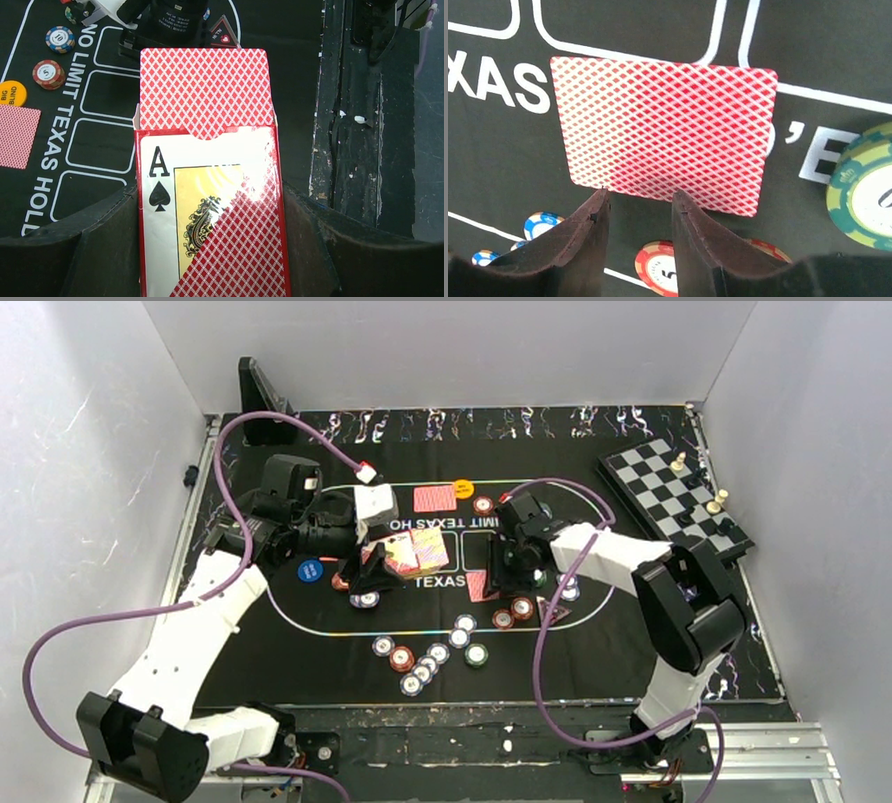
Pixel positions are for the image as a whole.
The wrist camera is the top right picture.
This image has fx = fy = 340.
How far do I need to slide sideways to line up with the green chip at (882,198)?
The lateral shift required before the jaws line up with the green chip at (882,198) is 7.3 centimetres to the right.
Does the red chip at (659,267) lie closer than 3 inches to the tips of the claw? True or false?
true
